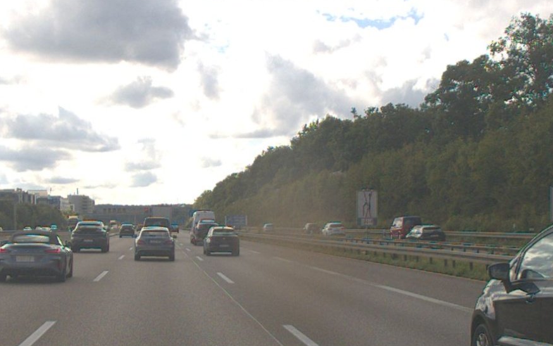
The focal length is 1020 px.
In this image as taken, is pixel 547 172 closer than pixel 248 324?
No

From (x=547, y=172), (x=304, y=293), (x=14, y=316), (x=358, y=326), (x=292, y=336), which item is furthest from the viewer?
(x=547, y=172)

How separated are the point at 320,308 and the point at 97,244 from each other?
36019 millimetres

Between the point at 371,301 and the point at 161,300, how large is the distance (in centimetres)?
434

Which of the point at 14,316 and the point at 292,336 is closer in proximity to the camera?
the point at 292,336

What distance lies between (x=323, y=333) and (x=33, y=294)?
369 inches

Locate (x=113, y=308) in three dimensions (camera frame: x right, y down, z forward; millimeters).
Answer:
(-2989, 2378, 18552)

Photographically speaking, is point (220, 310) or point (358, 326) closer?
point (358, 326)

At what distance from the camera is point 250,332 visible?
14911mm

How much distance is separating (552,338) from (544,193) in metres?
64.4

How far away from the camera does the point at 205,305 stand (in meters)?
19.6

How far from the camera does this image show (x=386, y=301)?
21.2 metres

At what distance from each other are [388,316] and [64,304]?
243 inches

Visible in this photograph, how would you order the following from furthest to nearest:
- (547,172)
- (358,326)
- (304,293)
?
(547,172) > (304,293) > (358,326)

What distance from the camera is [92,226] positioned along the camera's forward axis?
2117 inches

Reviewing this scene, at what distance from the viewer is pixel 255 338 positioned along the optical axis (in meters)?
14.2

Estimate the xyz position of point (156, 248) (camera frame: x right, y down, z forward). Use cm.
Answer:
(-502, 298, 4245)

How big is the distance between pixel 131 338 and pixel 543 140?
62.3 m

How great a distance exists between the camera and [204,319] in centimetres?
1689

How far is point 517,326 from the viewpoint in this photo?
9.31 metres

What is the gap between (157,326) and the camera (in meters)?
15.4

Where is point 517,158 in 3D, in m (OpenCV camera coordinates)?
(17.50, -0.93, 76.79)

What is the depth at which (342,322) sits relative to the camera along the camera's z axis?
54.7 feet
